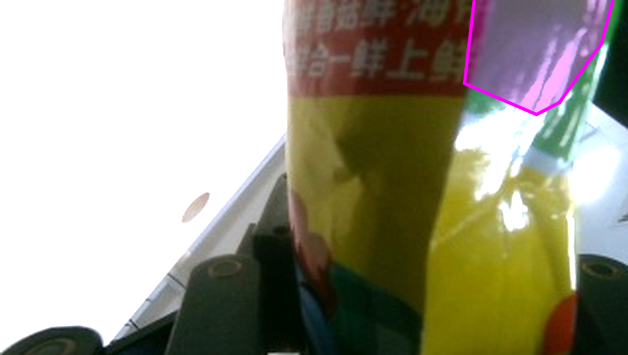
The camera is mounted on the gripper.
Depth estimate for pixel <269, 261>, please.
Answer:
8.1 centimeters
